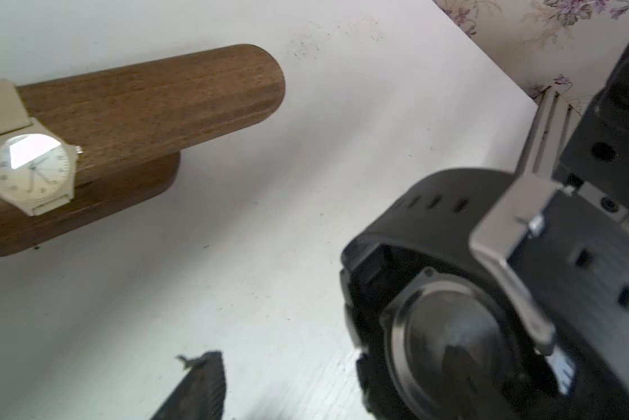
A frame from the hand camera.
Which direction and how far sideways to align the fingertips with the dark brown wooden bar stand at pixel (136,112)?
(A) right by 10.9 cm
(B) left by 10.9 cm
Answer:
(B) left by 10.9 cm
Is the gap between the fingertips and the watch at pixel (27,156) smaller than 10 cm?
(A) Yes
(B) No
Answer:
(B) No
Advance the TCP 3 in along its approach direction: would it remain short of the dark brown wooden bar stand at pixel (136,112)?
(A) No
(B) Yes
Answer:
(B) Yes
